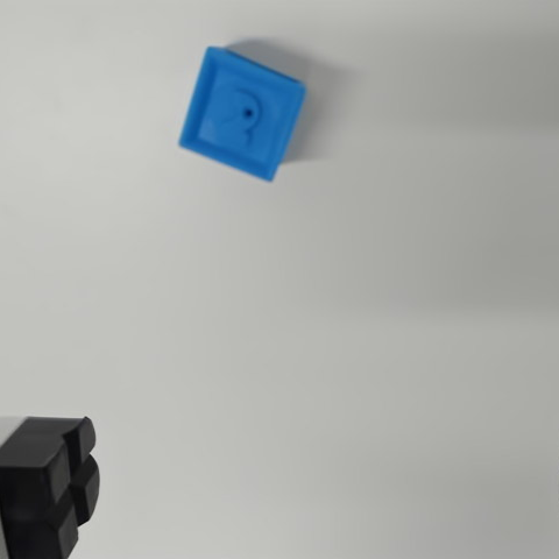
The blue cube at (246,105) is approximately 5 centimetres in width.
